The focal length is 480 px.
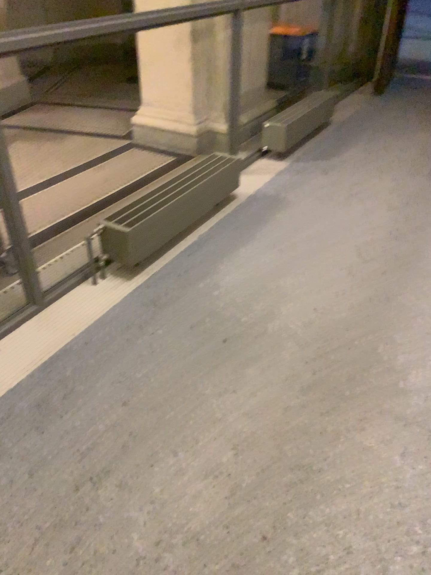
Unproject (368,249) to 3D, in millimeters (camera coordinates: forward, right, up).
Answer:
(2691, 869, 181)

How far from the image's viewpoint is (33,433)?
5.47 feet

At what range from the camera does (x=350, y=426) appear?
1701 millimetres

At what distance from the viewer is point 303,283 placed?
7.94 feet

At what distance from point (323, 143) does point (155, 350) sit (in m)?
2.86

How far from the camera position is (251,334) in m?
2.10

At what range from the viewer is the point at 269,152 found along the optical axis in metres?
3.81

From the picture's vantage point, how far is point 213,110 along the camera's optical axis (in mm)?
4102

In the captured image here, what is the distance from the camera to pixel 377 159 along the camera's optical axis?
151 inches

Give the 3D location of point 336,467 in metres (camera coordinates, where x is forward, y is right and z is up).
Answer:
(1.57, 0.40, -0.61)

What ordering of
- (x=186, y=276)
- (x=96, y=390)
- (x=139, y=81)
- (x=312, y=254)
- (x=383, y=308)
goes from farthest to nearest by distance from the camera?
(x=139, y=81) > (x=312, y=254) > (x=186, y=276) > (x=383, y=308) > (x=96, y=390)

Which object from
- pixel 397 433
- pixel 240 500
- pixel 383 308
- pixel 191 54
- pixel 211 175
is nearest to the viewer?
pixel 240 500

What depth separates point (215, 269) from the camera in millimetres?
2510

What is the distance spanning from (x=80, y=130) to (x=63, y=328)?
292 centimetres

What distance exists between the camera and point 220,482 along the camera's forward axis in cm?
152

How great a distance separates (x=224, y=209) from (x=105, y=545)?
213 cm

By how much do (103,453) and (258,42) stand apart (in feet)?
11.5

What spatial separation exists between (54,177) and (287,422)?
2604 mm

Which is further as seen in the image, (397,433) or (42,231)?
(42,231)

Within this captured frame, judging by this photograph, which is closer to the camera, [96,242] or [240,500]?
[240,500]

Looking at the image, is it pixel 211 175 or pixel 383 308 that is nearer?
pixel 383 308

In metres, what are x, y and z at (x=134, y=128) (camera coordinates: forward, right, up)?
(4.31, -0.72, 1.39)

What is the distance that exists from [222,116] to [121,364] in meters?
2.83
